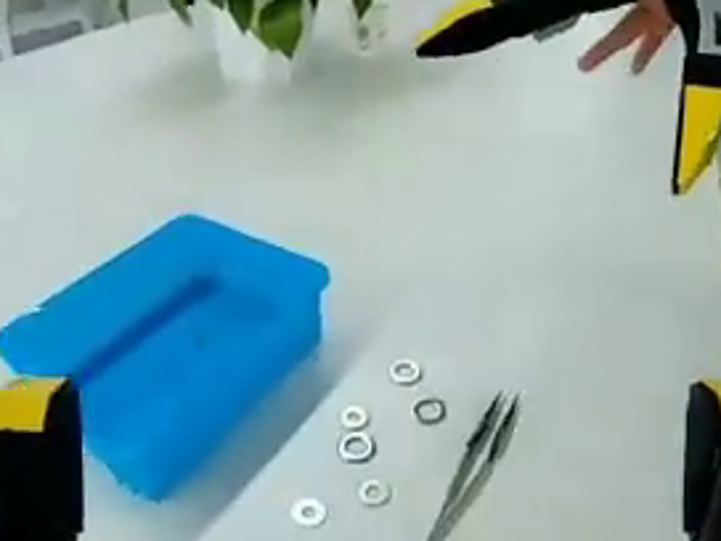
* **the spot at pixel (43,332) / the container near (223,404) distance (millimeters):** 118
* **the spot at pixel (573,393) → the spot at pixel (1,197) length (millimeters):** 532
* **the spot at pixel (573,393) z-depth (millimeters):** 308
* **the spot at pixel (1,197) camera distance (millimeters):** 481
